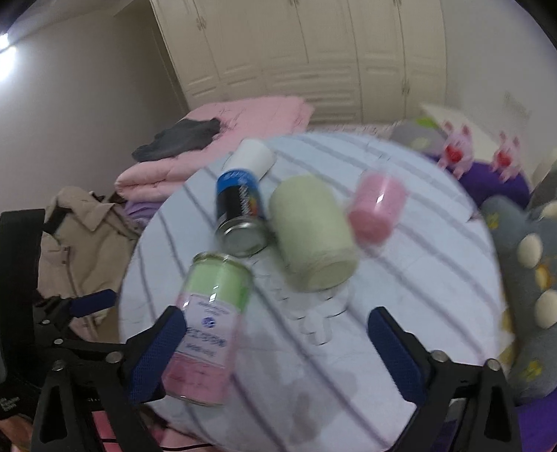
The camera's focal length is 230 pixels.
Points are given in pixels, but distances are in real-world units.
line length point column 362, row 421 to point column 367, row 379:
0.04 metres
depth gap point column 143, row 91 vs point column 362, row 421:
2.17 metres
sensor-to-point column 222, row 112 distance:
1.26 metres
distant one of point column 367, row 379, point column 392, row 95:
point column 392, row 95
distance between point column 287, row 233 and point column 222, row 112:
1.30 metres
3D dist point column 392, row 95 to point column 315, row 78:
0.65 metres
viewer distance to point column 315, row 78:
1.58 metres
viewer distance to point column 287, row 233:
0.22 metres
